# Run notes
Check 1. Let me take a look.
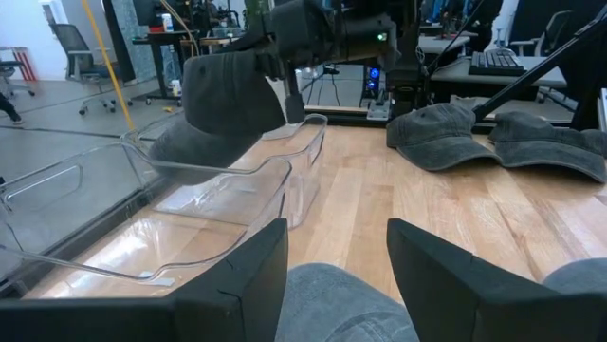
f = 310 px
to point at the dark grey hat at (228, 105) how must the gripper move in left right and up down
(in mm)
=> Left: 102 mm, then up: 9 mm
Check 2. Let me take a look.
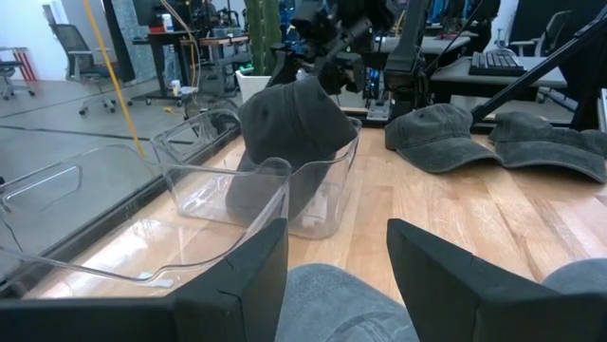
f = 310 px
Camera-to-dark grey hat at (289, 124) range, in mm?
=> ~334 mm
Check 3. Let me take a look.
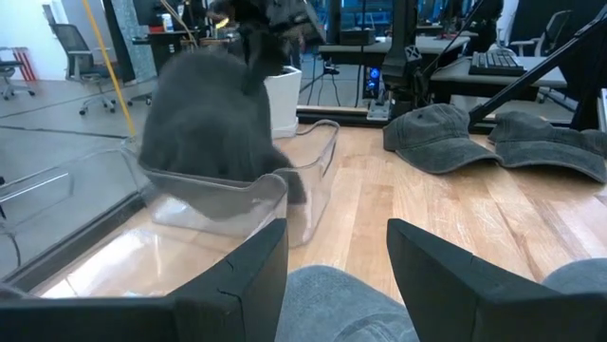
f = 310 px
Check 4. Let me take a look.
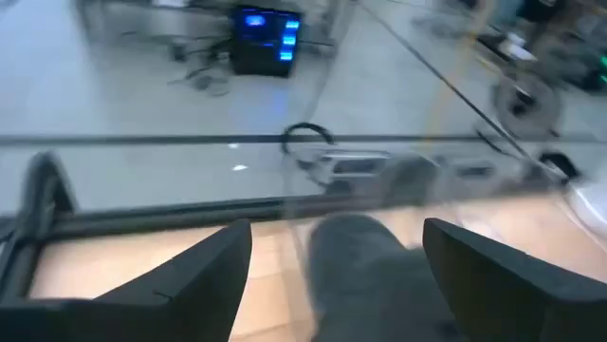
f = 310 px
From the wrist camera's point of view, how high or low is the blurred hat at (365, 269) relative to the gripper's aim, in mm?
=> Down: 126 mm
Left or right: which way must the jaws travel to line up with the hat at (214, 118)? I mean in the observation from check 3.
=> Left
